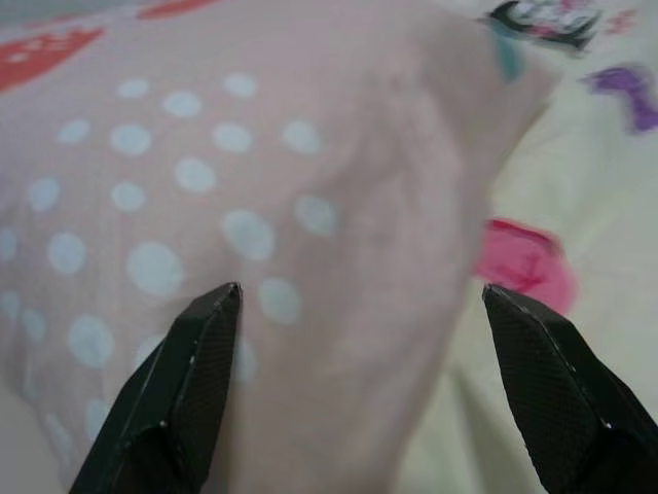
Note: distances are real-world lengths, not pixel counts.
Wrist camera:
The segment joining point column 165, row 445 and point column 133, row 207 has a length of 79 millimetres.
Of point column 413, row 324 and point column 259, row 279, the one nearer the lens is point column 259, row 279.
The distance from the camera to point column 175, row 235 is 119 millimetres.
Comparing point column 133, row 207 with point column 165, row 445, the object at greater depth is point column 133, row 207.
